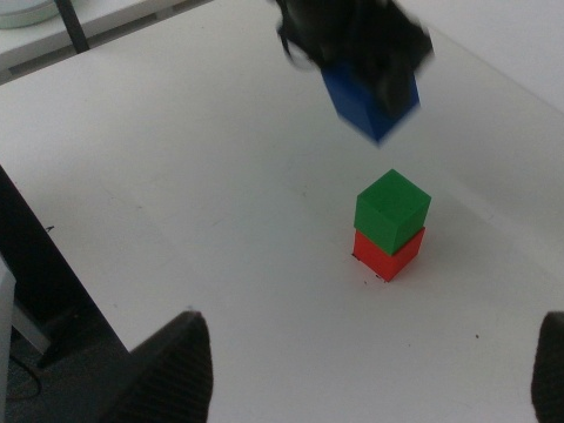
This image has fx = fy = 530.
Prompt: What depth would a depth sensor at the camera report for the blue cube? (Unit: mm)
Response: 385 millimetres

